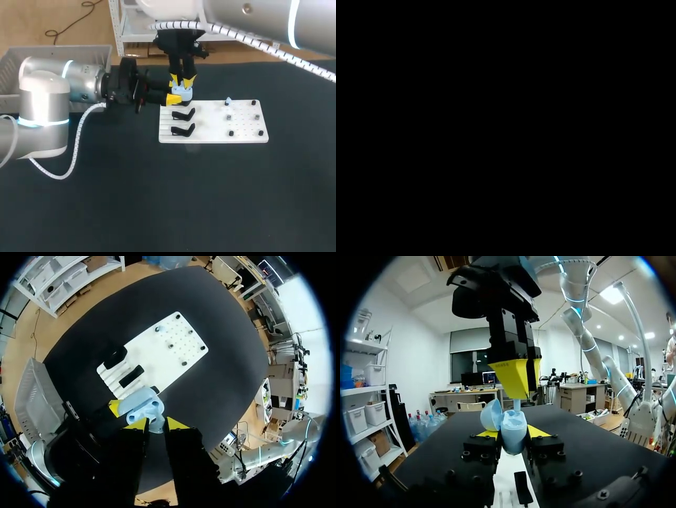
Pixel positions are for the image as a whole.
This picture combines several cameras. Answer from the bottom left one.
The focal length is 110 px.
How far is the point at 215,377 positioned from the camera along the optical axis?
33.1 cm

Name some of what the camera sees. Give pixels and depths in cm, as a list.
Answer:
- case [140,405]: 11.9 cm

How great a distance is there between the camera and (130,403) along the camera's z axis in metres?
0.12

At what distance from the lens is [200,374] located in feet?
1.05

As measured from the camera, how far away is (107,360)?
24.5 centimetres

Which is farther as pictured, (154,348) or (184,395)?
(184,395)

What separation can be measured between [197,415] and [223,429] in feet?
0.50

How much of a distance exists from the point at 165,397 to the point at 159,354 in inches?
4.63

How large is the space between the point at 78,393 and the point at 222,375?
45.6 cm

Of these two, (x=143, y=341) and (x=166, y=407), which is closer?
(x=143, y=341)

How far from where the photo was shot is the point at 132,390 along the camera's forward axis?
0.921 feet

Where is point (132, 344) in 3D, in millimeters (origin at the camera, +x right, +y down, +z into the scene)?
(-77, -90, 278)

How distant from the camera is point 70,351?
0.821 ft

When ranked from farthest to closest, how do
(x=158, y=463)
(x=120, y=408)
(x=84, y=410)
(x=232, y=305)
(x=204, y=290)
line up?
(x=232, y=305)
(x=204, y=290)
(x=158, y=463)
(x=84, y=410)
(x=120, y=408)

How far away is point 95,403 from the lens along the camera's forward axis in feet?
0.88

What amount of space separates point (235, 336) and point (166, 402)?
1.211ft

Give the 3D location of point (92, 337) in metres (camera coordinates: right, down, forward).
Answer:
(-0.202, -0.120, 0.264)

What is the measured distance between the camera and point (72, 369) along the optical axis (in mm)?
254
